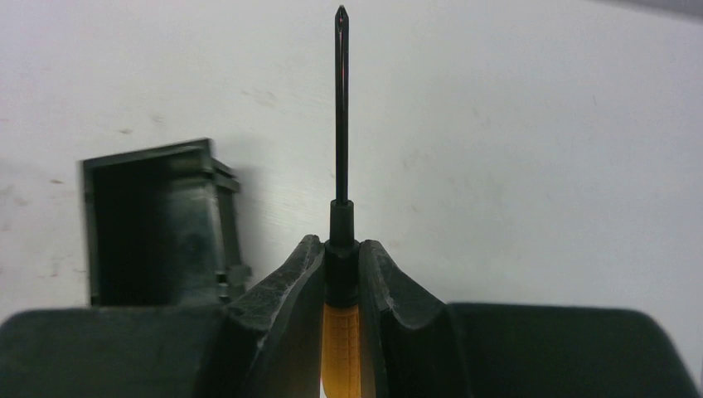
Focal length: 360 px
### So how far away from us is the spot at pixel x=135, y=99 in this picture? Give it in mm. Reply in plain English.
The distance between the lens and the spot at pixel x=135, y=99 is 403 millimetres.

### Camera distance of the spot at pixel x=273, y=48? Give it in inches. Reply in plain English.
From the viewpoint of this photo, the spot at pixel x=273, y=48 is 16.2 inches away.

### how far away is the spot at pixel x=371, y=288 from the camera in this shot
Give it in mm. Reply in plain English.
In this image, the depth of the spot at pixel x=371, y=288 is roughly 89 millimetres.

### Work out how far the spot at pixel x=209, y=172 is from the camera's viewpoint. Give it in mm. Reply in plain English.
The estimated depth of the spot at pixel x=209, y=172 from the camera is 312 millimetres.

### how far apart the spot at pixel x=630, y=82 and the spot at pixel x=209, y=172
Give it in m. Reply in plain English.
The segment joining the spot at pixel x=630, y=82 and the spot at pixel x=209, y=172 has a length of 0.461 metres.

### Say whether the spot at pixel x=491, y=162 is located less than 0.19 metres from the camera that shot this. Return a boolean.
False

